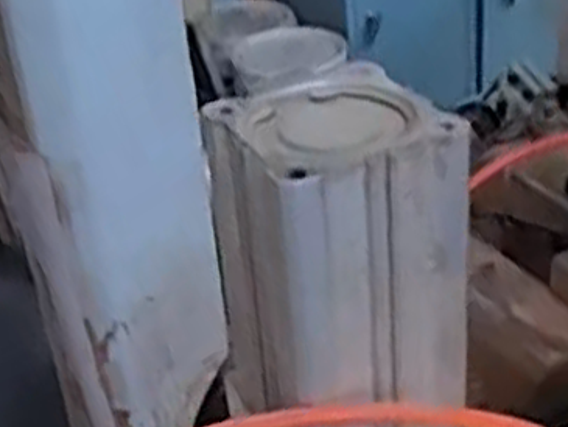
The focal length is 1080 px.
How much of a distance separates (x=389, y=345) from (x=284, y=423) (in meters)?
0.043

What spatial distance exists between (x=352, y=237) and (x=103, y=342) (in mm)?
689

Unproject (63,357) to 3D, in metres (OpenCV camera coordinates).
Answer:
(-0.210, 0.137, 1.013)

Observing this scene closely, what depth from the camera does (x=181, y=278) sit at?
960 mm

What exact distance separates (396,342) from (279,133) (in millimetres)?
78

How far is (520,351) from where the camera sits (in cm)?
80.6

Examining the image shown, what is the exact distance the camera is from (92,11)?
0.765 m

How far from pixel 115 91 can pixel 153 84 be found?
0.030m

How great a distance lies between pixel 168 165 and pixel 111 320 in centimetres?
16.5

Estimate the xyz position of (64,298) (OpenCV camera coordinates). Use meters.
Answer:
(-0.201, 0.078, 0.980)

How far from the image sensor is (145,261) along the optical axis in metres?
0.941

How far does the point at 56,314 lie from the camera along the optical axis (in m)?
0.994

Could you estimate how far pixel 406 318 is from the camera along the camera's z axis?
0.349 m

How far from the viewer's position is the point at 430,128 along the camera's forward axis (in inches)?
12.73

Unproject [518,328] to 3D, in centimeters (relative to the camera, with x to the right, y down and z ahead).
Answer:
(17.3, 8.5, 79.2)

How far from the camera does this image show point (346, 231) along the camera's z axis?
1.065 ft

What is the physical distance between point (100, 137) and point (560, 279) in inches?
14.64

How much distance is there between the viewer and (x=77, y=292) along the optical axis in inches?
37.91
